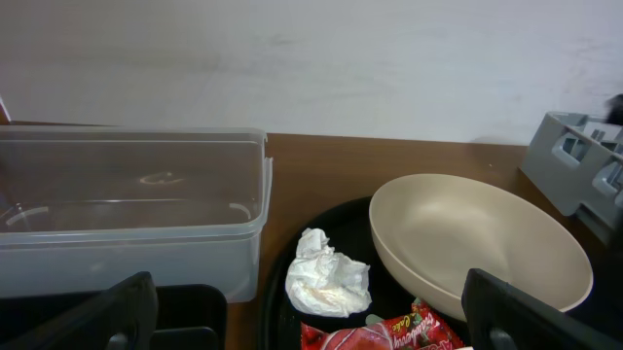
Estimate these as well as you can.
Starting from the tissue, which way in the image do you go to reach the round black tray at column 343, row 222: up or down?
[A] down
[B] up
[B]
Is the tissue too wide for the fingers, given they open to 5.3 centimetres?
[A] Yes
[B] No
[A]
